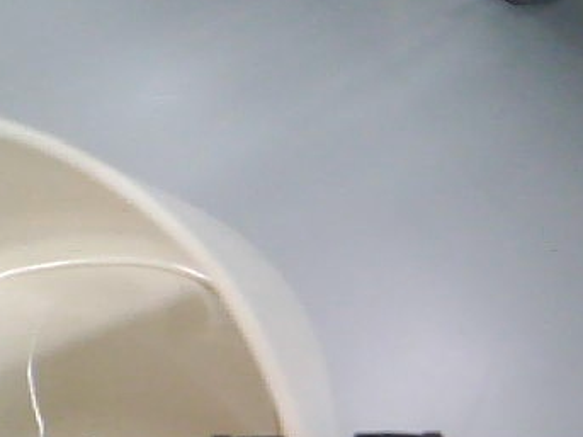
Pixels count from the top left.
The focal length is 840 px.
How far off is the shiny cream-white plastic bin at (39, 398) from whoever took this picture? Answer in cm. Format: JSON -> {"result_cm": 22.0}
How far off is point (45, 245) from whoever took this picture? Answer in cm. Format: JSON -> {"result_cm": 20.1}
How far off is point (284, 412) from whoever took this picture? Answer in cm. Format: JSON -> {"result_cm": 11.9}
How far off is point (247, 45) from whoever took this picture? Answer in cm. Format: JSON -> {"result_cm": 176.0}
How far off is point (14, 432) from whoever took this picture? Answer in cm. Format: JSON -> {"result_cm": 21.6}
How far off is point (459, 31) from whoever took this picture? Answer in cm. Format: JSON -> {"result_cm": 172.8}
